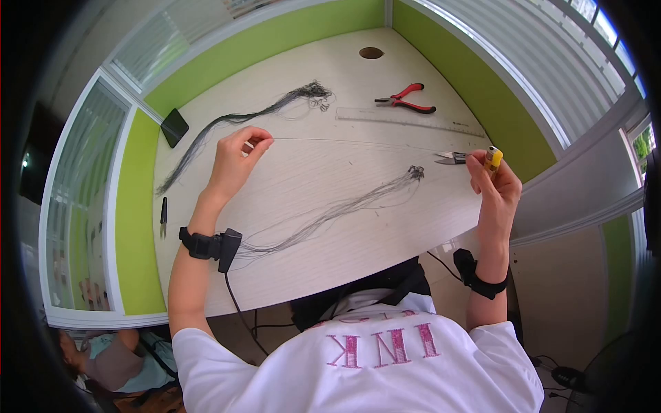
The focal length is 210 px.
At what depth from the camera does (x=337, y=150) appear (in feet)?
1.205

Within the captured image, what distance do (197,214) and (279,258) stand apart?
148 millimetres

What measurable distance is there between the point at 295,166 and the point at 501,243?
1.110 feet

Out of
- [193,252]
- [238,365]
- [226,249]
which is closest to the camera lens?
[238,365]

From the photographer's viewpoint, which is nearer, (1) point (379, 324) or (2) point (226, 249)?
(1) point (379, 324)

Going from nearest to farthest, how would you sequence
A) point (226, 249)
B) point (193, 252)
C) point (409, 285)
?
point (193, 252)
point (226, 249)
point (409, 285)

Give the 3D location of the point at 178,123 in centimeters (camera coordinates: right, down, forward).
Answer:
(-46.7, -23.1, 44.7)

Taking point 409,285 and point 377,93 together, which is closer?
point 377,93

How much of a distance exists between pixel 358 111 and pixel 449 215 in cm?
25.5

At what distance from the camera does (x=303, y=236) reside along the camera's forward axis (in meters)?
0.332

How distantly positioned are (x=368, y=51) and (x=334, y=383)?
0.636 meters

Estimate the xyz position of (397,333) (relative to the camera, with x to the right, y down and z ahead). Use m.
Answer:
(0.071, 0.161, 0.218)

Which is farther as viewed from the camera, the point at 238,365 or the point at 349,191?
the point at 349,191

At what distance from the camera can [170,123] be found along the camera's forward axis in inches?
17.85

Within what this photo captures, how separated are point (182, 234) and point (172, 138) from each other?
37.2 cm

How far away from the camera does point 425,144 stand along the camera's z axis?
1.150 feet

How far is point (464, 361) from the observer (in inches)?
5.87

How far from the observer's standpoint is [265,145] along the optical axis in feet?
0.970

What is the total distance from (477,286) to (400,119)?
32.5 centimetres

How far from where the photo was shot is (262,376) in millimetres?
162

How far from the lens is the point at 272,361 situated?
0.191m

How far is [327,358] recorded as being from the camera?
0.628ft

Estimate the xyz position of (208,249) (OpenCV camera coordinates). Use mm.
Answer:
(-194, 69, 264)
